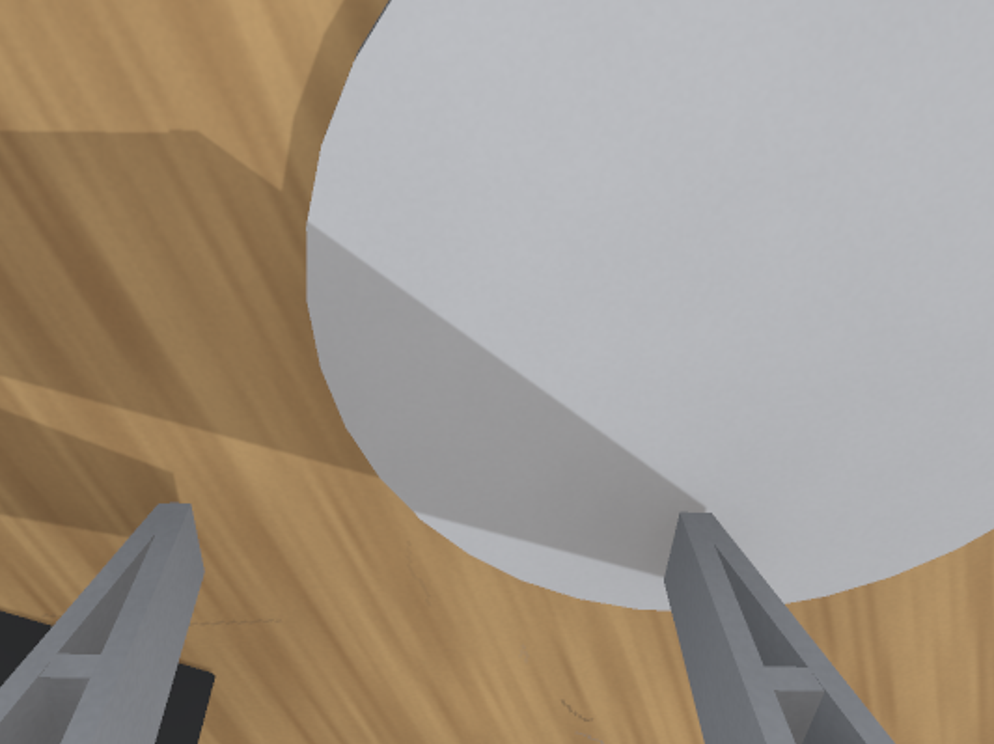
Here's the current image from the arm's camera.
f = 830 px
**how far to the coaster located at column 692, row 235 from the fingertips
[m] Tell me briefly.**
Roughly 0.050 m.

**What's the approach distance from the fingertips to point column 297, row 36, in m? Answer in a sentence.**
It's 0.005 m.

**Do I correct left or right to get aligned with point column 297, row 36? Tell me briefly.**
Confirmed: left.

